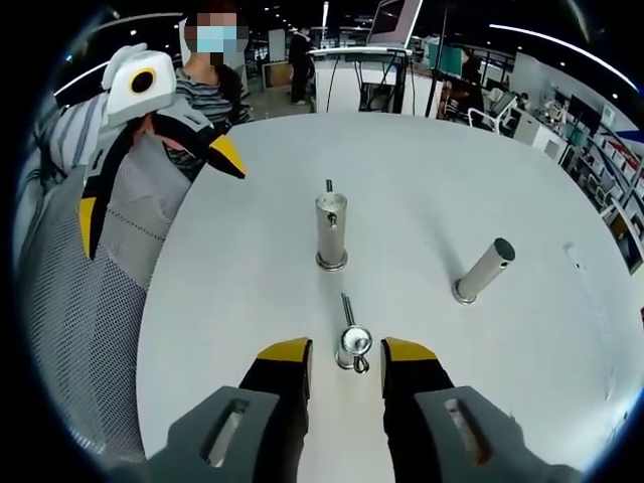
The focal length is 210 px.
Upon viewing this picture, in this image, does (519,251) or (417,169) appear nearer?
(519,251)

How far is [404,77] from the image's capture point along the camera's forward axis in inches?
21.78

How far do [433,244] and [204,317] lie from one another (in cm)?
21.9

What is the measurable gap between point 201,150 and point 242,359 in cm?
18.2

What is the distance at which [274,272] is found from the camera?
17.5 cm

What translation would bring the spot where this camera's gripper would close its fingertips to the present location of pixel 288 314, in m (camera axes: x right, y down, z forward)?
(-0.040, -0.011, 0.027)

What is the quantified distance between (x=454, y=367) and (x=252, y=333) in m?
0.154

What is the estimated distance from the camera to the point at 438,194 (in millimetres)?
243

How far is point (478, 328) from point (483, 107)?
2279mm

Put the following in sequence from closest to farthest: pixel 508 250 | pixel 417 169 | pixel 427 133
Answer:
pixel 508 250 < pixel 417 169 < pixel 427 133

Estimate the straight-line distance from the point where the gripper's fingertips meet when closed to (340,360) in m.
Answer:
0.014

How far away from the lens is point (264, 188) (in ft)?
0.807

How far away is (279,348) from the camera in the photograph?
94 mm

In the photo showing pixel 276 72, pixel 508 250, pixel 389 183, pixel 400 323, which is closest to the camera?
pixel 508 250

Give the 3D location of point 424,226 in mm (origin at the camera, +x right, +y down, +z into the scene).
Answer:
(92, -21, 208)

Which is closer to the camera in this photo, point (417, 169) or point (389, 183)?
point (389, 183)

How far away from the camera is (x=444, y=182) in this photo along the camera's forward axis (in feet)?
0.852

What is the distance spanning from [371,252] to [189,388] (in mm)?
196

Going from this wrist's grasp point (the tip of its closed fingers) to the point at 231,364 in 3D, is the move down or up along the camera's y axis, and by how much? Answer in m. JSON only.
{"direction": "down", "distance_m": 0.024}

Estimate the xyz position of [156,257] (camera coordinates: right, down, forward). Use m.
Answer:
(-0.228, 0.013, 0.200)

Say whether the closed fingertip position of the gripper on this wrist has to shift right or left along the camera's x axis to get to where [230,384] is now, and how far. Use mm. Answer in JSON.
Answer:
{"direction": "left", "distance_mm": 79}

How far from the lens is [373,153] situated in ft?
0.984

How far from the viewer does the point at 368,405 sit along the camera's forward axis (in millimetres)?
112

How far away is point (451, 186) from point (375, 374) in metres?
0.252

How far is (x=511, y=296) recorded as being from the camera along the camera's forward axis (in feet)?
0.508

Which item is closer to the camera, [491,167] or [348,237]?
[348,237]

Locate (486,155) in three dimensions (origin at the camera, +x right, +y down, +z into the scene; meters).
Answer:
(0.322, -0.195, 0.341)
